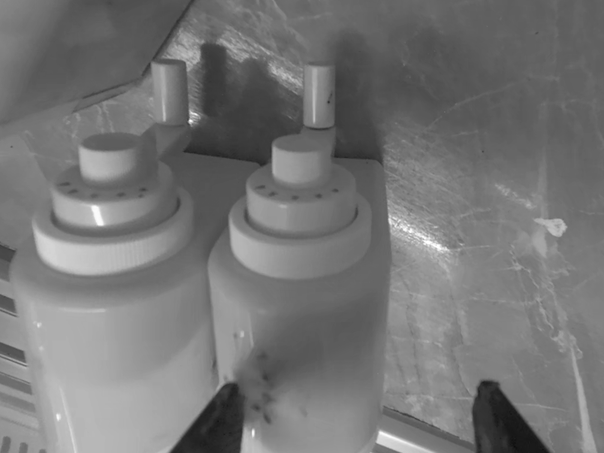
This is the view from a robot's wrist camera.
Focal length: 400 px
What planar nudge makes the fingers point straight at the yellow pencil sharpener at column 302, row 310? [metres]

left: 0.013; up: 0.025

